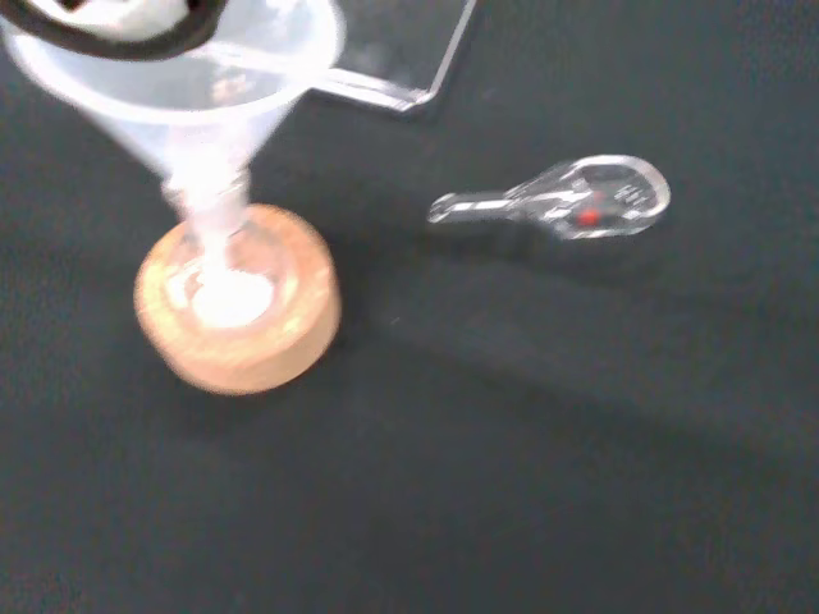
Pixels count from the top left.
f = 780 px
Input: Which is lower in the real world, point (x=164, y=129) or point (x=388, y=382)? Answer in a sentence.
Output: It's point (x=388, y=382).
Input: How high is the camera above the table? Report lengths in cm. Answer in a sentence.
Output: It's 30.8 cm up.
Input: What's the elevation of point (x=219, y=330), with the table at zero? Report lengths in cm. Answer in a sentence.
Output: It's 3.0 cm up.
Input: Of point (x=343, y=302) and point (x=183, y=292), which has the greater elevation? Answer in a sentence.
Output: It's point (x=183, y=292).
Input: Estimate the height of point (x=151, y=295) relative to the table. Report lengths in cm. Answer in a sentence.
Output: It's 2.9 cm up.
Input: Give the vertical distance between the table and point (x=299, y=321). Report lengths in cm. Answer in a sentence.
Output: Its height is 2.8 cm.
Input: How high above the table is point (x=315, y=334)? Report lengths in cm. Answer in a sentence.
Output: Its height is 1.9 cm.
